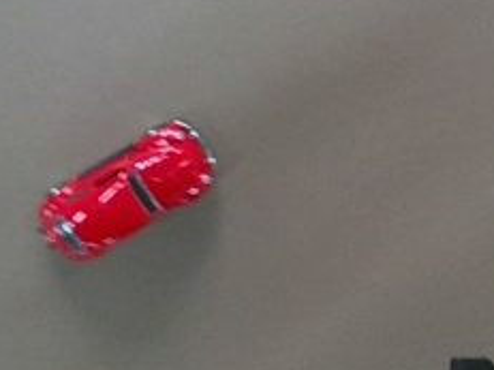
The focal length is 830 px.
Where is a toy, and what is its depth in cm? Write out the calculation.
Location: (127, 193)
Opposite edges: (104, 158), (146, 225)
Span in pixels = √((146 - 104)² + (225 - 158)²) = 79 px
Physical span ≈ 4.5 cm
Depth = focal length · physical span / span in pixels = 830 · 4.5 / 79 = 47.3 cm
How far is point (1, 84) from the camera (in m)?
0.495
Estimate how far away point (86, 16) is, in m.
0.491
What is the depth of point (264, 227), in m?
0.520
